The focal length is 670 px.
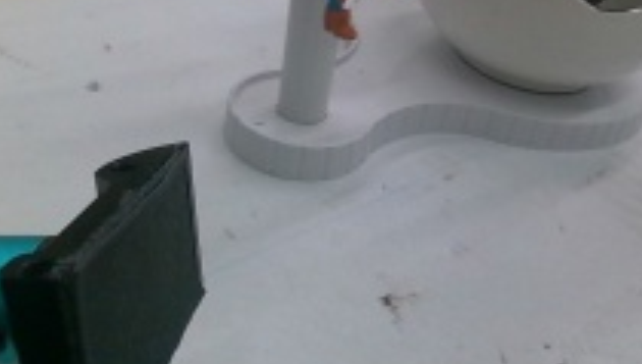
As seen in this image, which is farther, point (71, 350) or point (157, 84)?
point (157, 84)

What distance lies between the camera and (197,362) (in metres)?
0.184

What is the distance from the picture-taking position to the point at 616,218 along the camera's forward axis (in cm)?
26.2

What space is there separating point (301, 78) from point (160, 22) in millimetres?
117

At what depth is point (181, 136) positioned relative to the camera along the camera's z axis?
0.263 m

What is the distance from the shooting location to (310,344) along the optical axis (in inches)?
7.63

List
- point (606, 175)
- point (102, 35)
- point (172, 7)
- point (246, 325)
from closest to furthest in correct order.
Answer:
point (246, 325)
point (606, 175)
point (102, 35)
point (172, 7)

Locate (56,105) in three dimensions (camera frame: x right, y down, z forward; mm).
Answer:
(-102, -30, 268)

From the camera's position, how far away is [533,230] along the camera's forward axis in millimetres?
249

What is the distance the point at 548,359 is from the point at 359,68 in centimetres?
15.6

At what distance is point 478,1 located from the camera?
0.270 m

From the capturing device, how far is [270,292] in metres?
0.207

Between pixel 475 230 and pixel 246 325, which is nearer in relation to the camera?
pixel 246 325

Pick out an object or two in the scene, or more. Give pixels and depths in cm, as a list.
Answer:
- white stand (450,126): 29.2 cm
- post (304,10): 23.5 cm

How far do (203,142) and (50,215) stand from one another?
65 millimetres

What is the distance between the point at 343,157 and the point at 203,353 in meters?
0.098

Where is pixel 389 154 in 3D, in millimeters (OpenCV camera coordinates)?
(29, -11, 274)

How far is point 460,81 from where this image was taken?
30.4 centimetres
